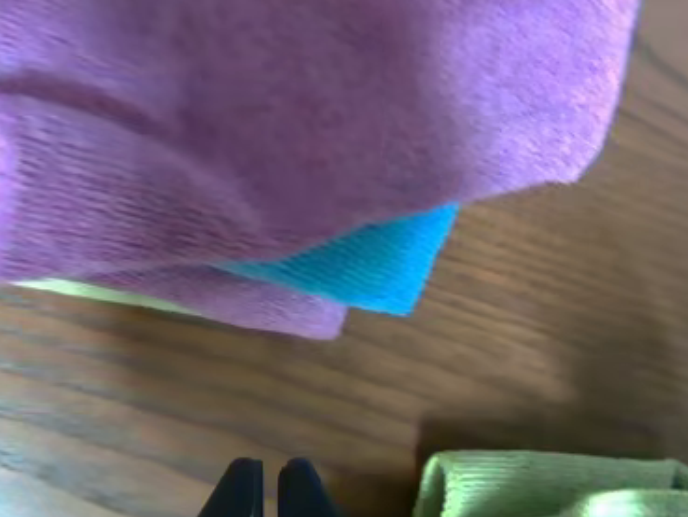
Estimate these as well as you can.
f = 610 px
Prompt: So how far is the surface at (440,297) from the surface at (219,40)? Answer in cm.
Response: 15.6

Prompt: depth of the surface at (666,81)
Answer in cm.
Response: 29.2

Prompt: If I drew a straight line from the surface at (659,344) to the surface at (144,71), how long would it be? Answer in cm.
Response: 25.8

